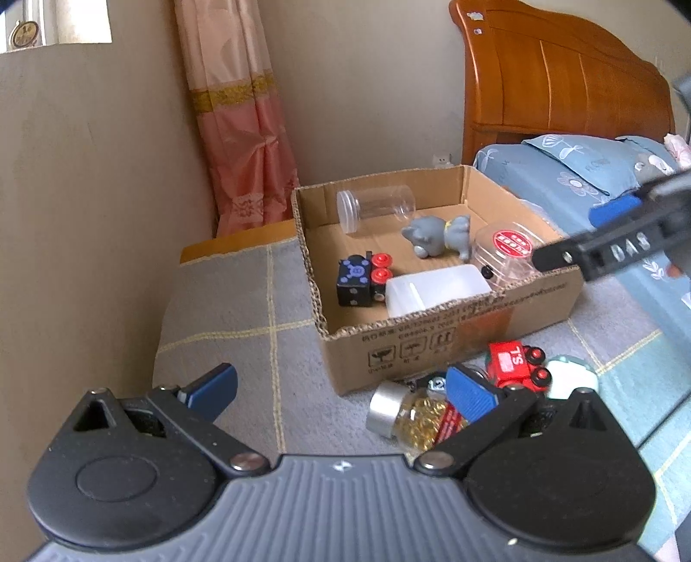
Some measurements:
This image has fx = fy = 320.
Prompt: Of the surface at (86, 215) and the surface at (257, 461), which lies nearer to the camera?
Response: surface at (257, 461)

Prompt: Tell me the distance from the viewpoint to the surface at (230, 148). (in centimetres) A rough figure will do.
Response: 75

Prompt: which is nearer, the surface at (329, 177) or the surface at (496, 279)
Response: surface at (496, 279)

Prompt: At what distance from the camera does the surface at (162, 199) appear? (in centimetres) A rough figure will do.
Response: 50

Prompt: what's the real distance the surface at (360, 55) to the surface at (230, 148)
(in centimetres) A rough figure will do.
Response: 59

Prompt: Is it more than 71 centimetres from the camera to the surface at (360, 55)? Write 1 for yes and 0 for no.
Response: 1

